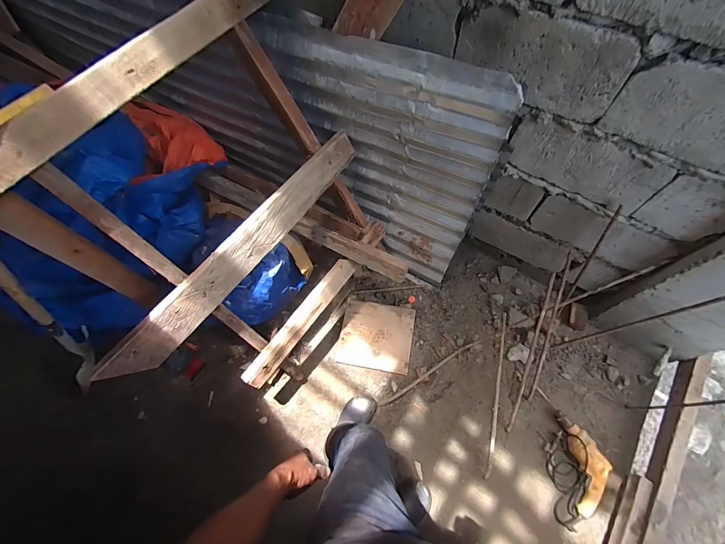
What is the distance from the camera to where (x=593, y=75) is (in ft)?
2.432

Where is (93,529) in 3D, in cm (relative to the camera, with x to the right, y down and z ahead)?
(-92.8, 89.0, 111.5)

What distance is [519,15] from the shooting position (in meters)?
0.733

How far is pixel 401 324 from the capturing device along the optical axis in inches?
53.59

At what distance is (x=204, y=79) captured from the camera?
121.7cm

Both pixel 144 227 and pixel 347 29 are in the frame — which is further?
pixel 144 227

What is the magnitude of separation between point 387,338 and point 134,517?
1.105 m

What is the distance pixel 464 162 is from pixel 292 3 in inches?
29.70

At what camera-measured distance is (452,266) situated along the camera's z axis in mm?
1497

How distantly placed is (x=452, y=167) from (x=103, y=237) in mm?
1098

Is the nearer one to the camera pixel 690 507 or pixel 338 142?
pixel 338 142

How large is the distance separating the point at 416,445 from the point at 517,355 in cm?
52.5

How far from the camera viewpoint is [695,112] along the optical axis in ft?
2.258

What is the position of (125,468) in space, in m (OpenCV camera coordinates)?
(-0.880, 0.732, 1.202)

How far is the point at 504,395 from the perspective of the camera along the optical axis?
4.095 ft

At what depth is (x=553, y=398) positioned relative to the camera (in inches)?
48.77

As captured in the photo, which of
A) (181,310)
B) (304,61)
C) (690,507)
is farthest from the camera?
(690,507)

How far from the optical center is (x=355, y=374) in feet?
4.323

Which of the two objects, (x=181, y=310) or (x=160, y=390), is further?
(x=160, y=390)

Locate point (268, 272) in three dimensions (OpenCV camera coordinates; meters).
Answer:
(-0.350, 0.004, 1.208)

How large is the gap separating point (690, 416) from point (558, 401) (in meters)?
0.375

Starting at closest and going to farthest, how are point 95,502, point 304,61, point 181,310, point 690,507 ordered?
point 181,310
point 304,61
point 95,502
point 690,507

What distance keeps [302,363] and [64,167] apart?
102.7cm
